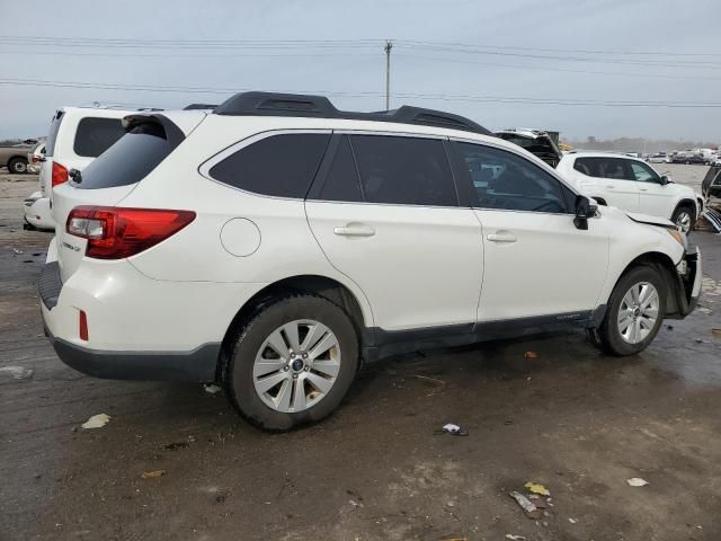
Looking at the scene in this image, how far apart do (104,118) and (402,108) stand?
16.6 feet

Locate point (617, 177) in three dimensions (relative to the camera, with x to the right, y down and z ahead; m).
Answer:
(5.33, -1.92, 12.66)

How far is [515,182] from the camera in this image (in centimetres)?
446

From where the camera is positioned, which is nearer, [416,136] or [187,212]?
[187,212]

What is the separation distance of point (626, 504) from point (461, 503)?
2.70 ft

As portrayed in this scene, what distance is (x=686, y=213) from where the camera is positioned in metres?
13.7

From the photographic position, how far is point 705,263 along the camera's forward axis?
10234mm

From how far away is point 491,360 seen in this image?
508cm

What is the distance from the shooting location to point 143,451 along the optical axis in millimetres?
3375

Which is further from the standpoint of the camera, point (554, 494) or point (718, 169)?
point (718, 169)

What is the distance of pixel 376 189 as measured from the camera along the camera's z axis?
12.4 ft

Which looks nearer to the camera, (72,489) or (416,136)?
(72,489)

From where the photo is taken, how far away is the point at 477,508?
2.93 metres

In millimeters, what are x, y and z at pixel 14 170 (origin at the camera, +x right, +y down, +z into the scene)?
(-16628, -4786, 29344)

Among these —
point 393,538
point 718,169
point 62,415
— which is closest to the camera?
point 393,538

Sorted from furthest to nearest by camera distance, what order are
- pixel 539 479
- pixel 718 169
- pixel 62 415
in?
pixel 718 169 → pixel 62 415 → pixel 539 479

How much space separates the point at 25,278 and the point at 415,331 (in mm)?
5789

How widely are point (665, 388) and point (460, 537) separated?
264cm

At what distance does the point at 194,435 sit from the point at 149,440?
250mm

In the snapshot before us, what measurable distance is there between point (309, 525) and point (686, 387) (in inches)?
129

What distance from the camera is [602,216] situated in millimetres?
4828

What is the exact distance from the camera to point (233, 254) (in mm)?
3225

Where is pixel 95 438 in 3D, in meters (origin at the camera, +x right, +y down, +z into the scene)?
(-1.52, 0.96, 3.50)
